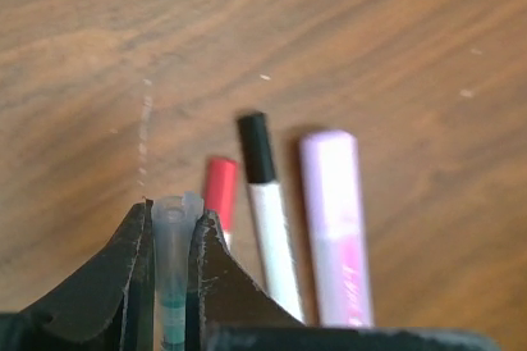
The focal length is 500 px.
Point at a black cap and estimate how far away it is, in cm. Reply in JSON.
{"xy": [256, 138], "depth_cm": 21.5}
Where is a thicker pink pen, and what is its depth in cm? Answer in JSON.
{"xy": [335, 222], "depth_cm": 21.6}
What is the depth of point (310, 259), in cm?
23.2
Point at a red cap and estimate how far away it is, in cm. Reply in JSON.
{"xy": [221, 183], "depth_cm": 21.2}
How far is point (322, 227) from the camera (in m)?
0.216
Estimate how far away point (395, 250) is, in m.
0.242
